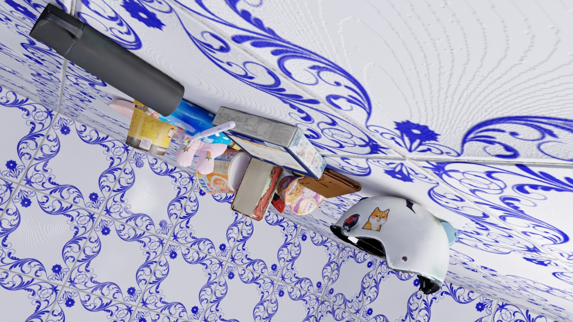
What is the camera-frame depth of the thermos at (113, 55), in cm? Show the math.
Edge pixels: (38, 17), (179, 103)
Real size across the view ≈ 27.4 cm
Size in the image = sqrt((179 - 38)^2 + (103 - 17)^2) = 165 px
Focal length ≈ 410 px
Depth = focal length * real size / size in the image = 410 * 27.4 / 165 = 68.1 cm
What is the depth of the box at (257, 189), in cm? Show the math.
Edge pixels: (267, 162), (245, 215)
Real size across the view ≈ 15.9 cm
Size in the image = sqrt((267 - 245)^2 + (215 - 162)^2) = 57 px
Depth = focal length * real size / size in the image = 410 * 15.9 / 57 = 114.4 cm
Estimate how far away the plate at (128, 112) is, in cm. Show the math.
Edge pixels: (112, 101), (180, 137)
Real size across the view ≈ 23.5 cm
Size in the image = sqrt((180 - 112)^2 + (137 - 101)^2) = 77 px
Depth = focal length * real size / size in the image = 410 * 23.5 / 77 = 125.1 cm
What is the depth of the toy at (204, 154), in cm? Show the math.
Edge pixels: (176, 131), (226, 148)
Real size across the view ≈ 12.0 cm
Size in the image = sqrt((226 - 176)^2 + (148 - 131)^2) = 53 px
Depth = focal length * real size / size in the image = 410 * 12.0 / 53 = 92.8 cm
